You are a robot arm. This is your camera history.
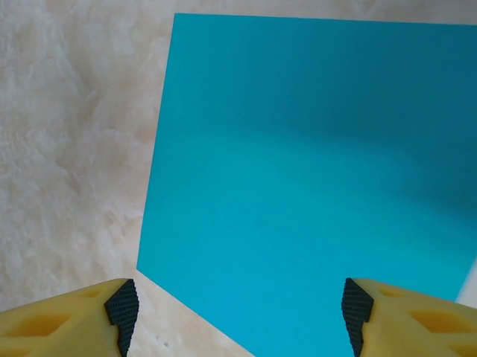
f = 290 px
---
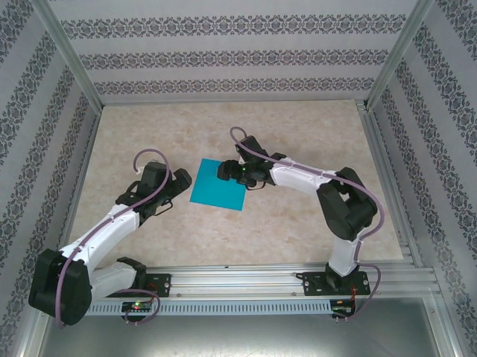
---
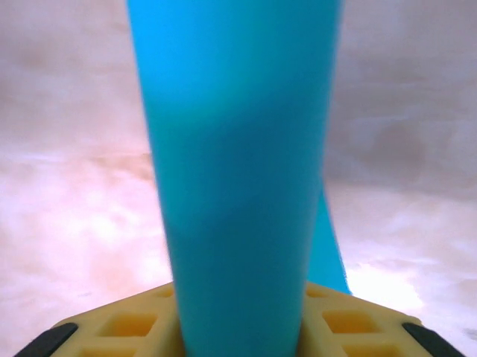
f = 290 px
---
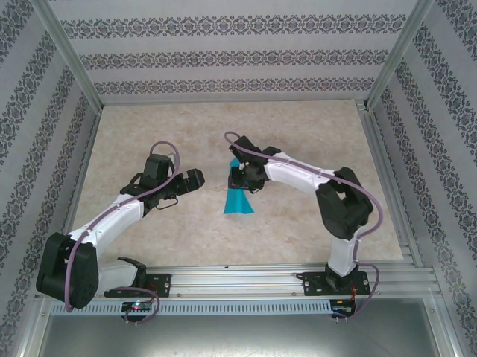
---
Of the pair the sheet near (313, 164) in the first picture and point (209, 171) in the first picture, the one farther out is point (209, 171) in the first picture.
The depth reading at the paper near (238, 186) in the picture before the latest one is 4.6 cm.
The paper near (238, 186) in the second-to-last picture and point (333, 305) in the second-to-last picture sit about 4.5 cm from each other.
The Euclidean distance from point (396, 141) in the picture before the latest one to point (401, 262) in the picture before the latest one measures 5.5 cm.
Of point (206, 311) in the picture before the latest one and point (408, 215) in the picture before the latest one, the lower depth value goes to point (206, 311) in the picture before the latest one.
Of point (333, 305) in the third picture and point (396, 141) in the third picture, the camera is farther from point (396, 141) in the third picture.
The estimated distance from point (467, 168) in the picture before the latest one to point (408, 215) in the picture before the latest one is 2.8 cm.
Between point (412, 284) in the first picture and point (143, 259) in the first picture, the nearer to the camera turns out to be point (412, 284) in the first picture.
